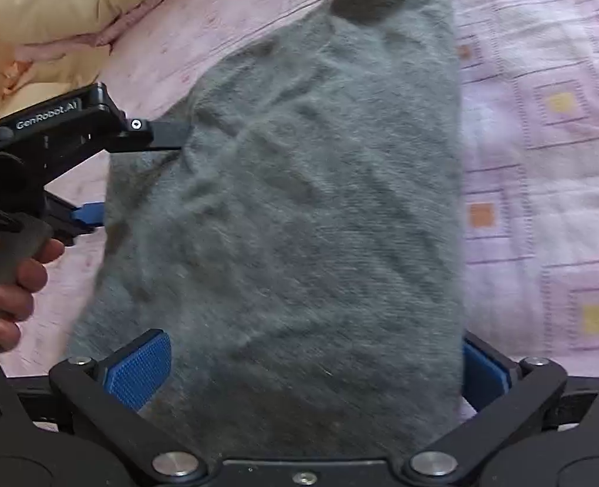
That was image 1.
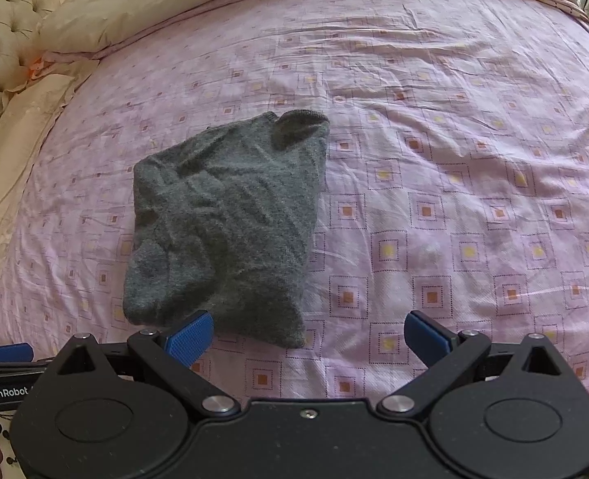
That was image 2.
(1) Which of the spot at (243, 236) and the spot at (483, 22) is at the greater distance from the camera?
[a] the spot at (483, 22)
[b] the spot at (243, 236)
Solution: [a] the spot at (483, 22)
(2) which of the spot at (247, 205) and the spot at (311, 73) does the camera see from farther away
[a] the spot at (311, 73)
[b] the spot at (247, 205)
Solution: [a] the spot at (311, 73)
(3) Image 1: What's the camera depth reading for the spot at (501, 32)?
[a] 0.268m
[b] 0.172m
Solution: [b] 0.172m
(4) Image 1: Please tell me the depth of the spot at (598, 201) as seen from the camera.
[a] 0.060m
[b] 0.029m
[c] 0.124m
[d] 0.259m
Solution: [c] 0.124m
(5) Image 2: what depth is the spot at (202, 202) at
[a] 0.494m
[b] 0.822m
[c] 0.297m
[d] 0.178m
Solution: [c] 0.297m
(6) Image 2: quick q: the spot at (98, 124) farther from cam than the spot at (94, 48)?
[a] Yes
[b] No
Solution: [b] No
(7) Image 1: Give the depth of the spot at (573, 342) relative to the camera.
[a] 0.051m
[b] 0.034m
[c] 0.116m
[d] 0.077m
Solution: [c] 0.116m
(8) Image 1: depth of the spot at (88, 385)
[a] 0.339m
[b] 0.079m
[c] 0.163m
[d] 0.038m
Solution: [b] 0.079m
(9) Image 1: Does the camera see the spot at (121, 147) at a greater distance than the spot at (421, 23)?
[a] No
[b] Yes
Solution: [b] Yes
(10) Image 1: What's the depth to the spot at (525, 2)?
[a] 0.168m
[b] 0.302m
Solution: [a] 0.168m
